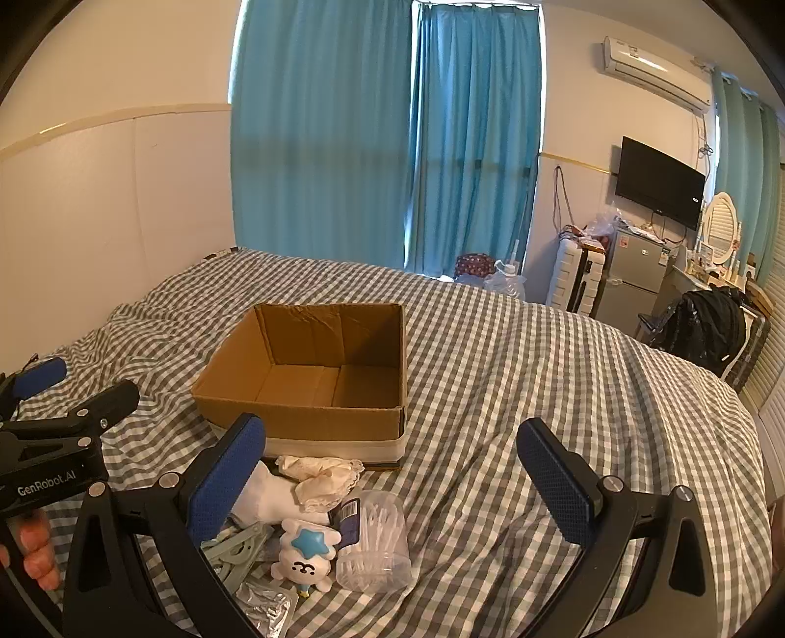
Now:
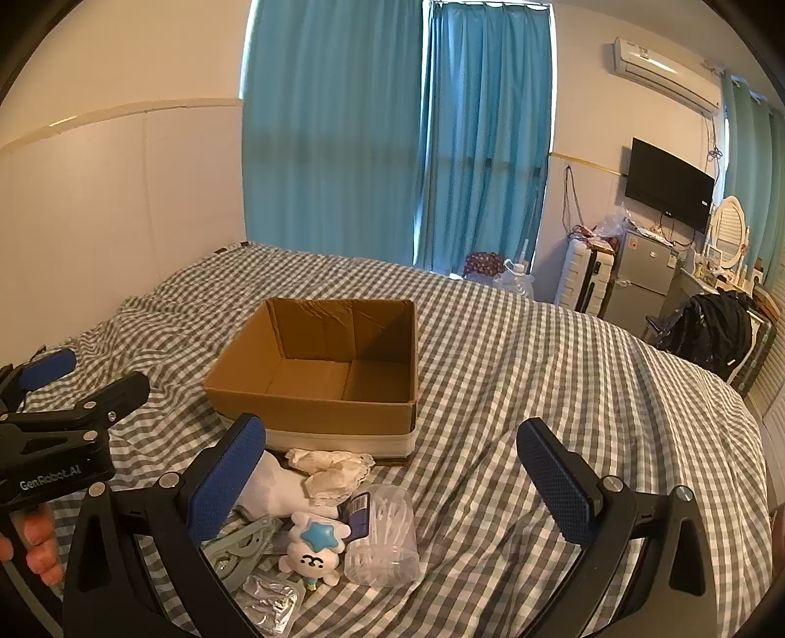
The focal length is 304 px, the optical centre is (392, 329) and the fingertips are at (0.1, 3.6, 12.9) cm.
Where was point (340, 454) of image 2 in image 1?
[329, 460]
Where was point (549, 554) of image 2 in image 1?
[543, 557]
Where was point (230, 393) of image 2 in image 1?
[219, 401]
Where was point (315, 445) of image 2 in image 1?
[305, 452]
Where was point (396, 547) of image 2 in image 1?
[388, 553]
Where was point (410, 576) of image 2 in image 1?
[403, 581]
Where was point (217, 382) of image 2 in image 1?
[206, 390]
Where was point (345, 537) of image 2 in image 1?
[335, 543]
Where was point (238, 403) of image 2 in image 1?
[228, 410]
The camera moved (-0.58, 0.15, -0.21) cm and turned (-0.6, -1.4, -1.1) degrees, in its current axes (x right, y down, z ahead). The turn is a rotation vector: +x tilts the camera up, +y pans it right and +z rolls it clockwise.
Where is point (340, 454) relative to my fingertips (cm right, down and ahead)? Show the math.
Same point in image 1: (329, 460)
Lens distortion: small
Corrected for the turn = (329, 460) rotated by (0.6, 1.4, 1.1) degrees = (335, 454)
Parallax in x = 335 - 340 = -5 px, too small to triangulate
Depth by eye ≈ 27.3 cm
Right of the camera ≈ -5.1 cm
Down from the camera ≈ 12.1 cm
From the fingertips = (right, down, depth) - fingertips = (-5.1, 12.1, 27.3) - (0.1, 3.6, 12.9) = (-5.2, 8.5, 14.4) cm
Between the fingers? no
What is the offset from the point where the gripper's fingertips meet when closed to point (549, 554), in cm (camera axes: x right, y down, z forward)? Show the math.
Same point in image 1: (543, 557)
Lens distortion: too large to triangulate
Depth by eye ≈ 18.4 cm
Right of the camera ≈ 13.8 cm
Down from the camera ≈ 19.8 cm
From the fingertips = (right, down, depth) - fingertips = (13.8, 19.8, 18.4) - (0.1, 3.6, 12.9) = (13.7, 16.2, 5.5) cm
Between the fingers? no
